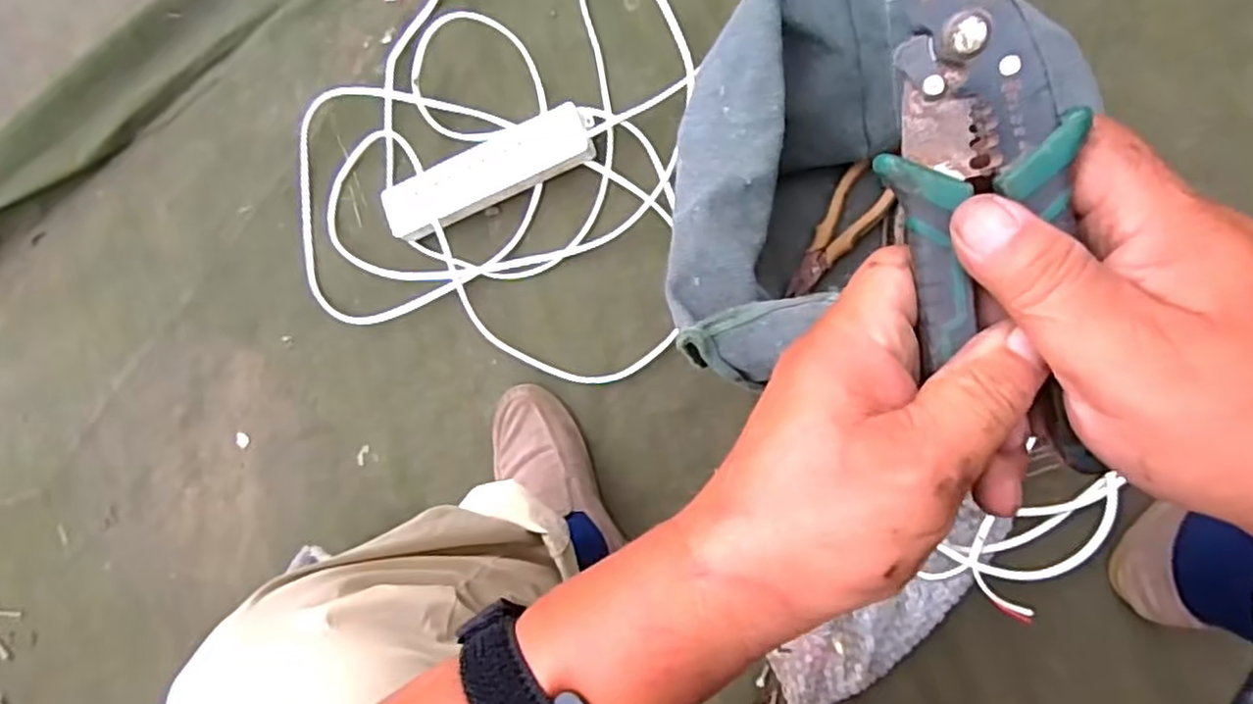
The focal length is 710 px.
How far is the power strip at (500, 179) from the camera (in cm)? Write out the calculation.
Edge pixels: (386, 219), (591, 123)
True size: about 24.0 cm
Size in the image = sqrt((591 - 386)^2 + (219 - 123)^2) = 226 px
Distance = focal length * true size / size in the image = 710 * 24.0 / 226 = 75.4 cm
